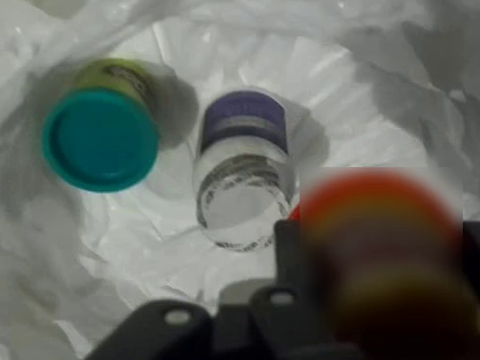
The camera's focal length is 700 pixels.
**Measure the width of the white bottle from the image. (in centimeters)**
4.2

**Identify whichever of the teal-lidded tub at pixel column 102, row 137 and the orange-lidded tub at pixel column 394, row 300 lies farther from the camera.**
teal-lidded tub

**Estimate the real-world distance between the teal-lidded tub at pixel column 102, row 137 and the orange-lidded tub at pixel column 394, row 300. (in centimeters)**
20.2

